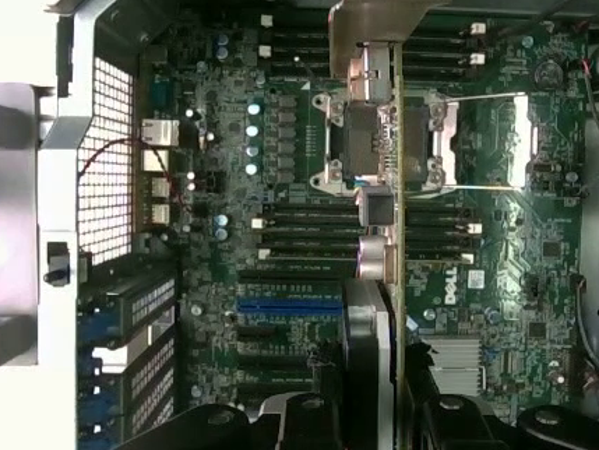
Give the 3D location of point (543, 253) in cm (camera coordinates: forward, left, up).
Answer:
(38.1, -17.4, -2.1)

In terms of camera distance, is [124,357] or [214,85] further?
[214,85]

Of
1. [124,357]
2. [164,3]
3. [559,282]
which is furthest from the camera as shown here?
[559,282]

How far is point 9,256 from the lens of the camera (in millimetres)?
417

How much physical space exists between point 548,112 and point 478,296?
0.459 feet

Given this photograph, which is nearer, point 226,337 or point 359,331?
point 359,331

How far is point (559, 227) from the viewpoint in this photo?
14.94 inches

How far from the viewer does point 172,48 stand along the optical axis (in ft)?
1.26

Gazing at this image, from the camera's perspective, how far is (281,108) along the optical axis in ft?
1.25

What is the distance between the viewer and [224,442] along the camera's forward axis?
3.80 inches

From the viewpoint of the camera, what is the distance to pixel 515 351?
38.9 centimetres

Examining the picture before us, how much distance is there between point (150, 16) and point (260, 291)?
193 millimetres

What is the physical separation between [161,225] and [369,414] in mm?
280

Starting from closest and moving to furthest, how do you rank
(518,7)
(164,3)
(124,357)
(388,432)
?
(388,432) < (124,357) < (164,3) < (518,7)

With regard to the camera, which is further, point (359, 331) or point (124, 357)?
point (124, 357)

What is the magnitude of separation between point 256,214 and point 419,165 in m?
0.12

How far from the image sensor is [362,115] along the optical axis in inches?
14.86

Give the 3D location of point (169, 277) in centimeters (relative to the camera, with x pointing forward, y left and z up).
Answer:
(37.6, 8.6, -3.5)

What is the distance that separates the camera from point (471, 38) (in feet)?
1.18

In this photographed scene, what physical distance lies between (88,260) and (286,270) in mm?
154

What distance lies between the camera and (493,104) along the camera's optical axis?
374 mm

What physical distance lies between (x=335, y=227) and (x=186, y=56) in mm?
158

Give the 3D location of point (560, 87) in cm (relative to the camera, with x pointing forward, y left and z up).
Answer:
(37.0, -18.4, 9.7)
